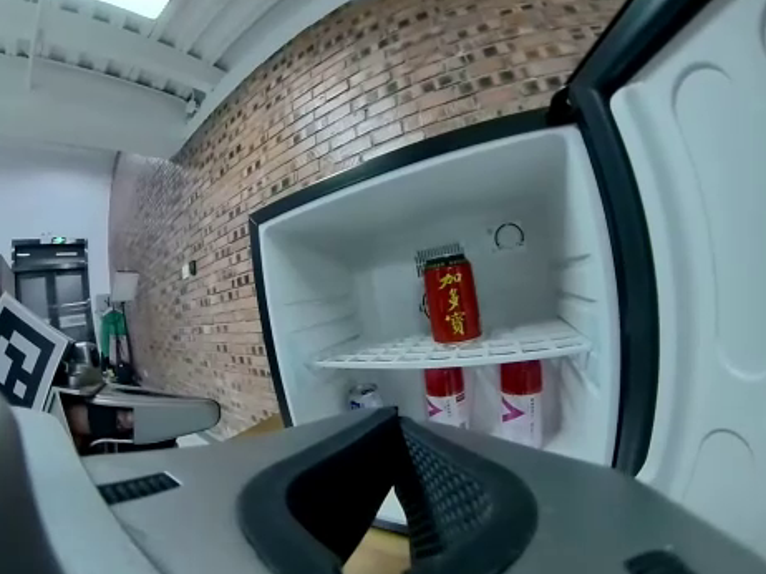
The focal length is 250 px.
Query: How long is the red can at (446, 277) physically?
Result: 101mm.
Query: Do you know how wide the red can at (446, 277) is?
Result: 59mm.
